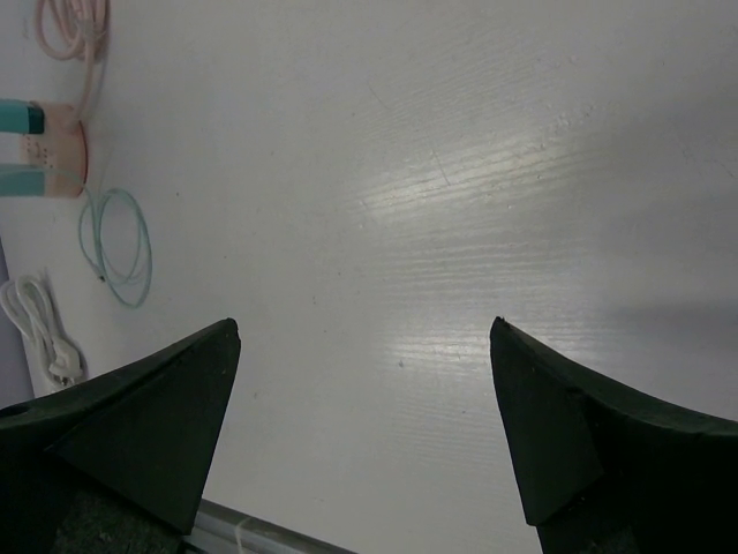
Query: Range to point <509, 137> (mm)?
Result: Around 212 mm.
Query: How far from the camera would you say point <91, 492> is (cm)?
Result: Its depth is about 7.4 cm.
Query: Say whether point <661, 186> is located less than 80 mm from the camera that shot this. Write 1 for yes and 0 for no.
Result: 0
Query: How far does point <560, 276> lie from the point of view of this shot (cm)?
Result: It's roughly 20.7 cm from the lens.
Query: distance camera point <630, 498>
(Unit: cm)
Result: Close to 6.5 cm.
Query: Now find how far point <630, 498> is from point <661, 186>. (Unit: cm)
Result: Roughly 15.3 cm.
